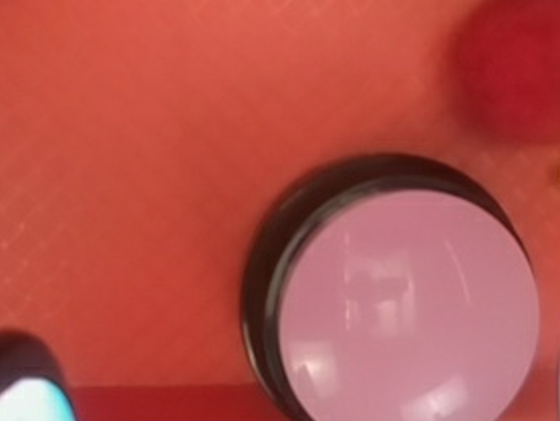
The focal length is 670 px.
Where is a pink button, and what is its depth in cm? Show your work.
Pixel: (401, 317)
Edges: (242, 305), (538, 305)
Size in pixels = 538 - 242 = 296 px
Real size ≈ 8.0 cm
Depth = focal length * real size / size in pixels = 670 * 8.0 / 296 = 18.1 cm
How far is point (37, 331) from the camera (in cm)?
20.0
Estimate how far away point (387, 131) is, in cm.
20.1
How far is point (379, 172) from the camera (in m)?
0.185
